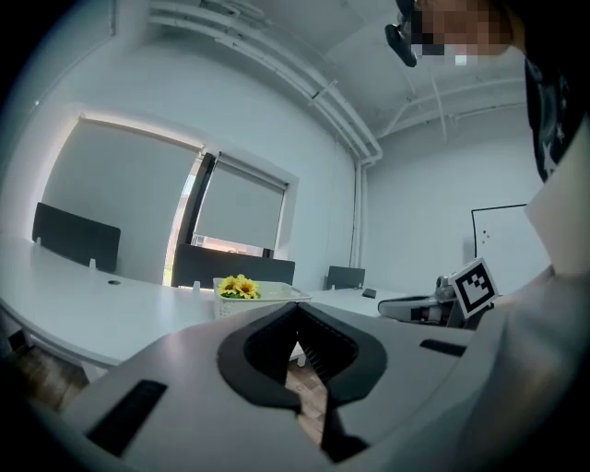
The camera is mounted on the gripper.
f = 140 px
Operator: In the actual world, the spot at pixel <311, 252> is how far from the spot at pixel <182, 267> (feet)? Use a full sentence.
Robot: The spot at pixel <311, 252> and the spot at pixel <182, 267> are 3.4 feet apart.
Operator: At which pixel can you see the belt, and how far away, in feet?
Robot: I can't see the belt here.
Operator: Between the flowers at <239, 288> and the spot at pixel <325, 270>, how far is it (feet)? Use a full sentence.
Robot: As the crow flies, the spot at pixel <325, 270> to the flowers at <239, 288> is 3.7 feet.
